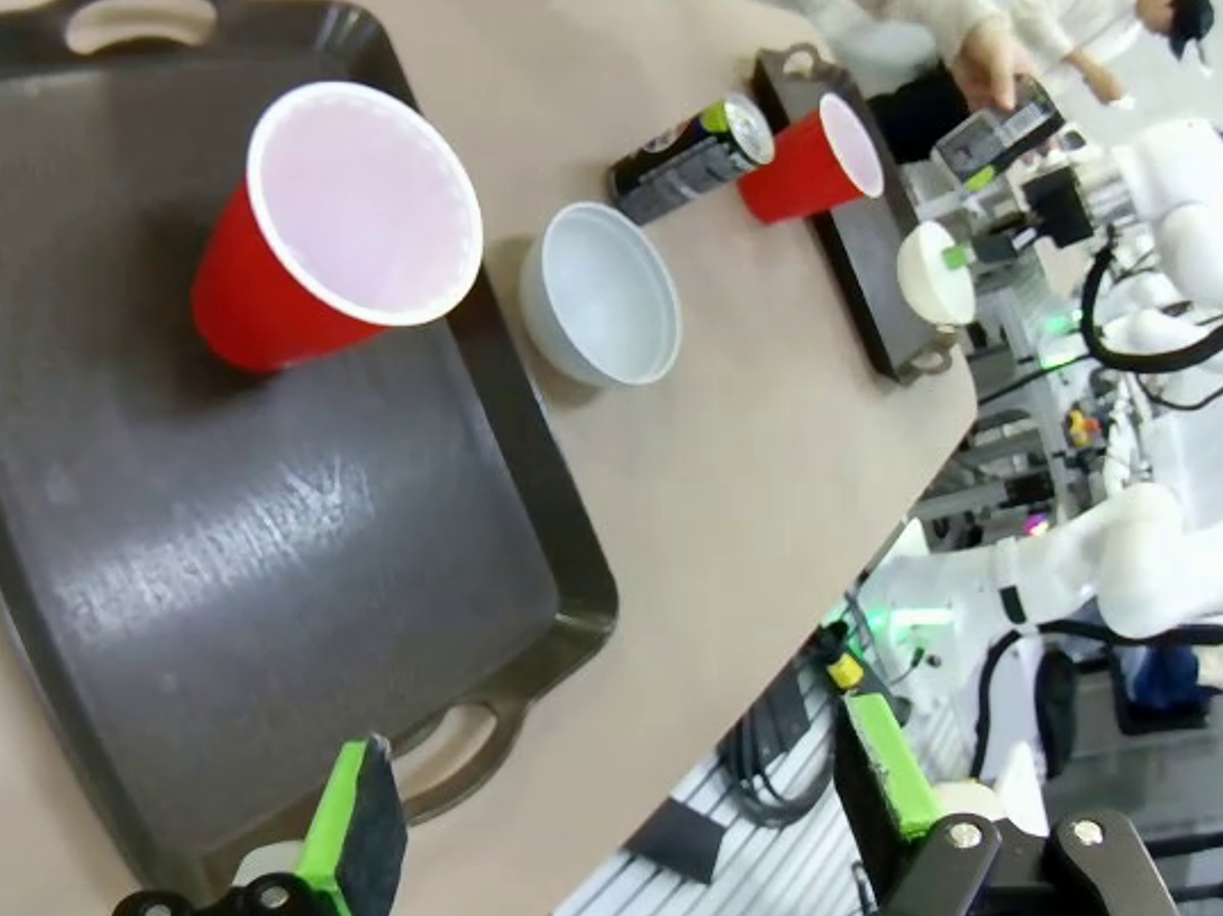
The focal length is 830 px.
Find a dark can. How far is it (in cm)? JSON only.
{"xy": [725, 142], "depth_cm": 51.7}
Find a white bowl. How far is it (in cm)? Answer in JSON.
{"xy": [600, 297], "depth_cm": 52.8}
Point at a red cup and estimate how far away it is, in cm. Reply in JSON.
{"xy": [827, 158], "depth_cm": 64.7}
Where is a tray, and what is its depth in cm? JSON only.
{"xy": [256, 570], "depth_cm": 34.7}
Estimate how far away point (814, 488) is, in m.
0.689
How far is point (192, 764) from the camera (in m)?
0.302
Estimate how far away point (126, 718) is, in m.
0.285
